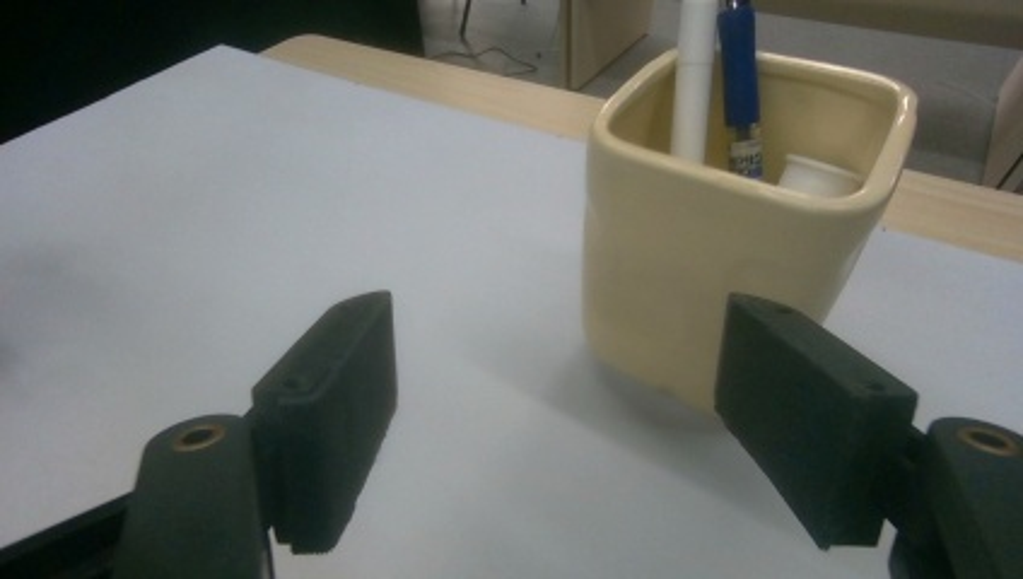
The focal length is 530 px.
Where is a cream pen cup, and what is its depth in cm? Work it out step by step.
Position in the image: (725, 242)
Edge pixels: (586, 184), (855, 261)
Size in the image = √((855 − 586)² + (261 − 184)²) = 280 px
True size ≈ 7.8 cm
Distance from the camera = focal length × true size / size in the image = 530 × 7.8 / 280 = 14.8 cm
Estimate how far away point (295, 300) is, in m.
0.277
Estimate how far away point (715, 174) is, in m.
0.139
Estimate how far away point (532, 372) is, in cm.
23.5
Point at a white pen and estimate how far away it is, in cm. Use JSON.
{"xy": [693, 73], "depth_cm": 18.3}
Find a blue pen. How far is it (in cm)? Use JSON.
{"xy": [737, 73], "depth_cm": 18.1}
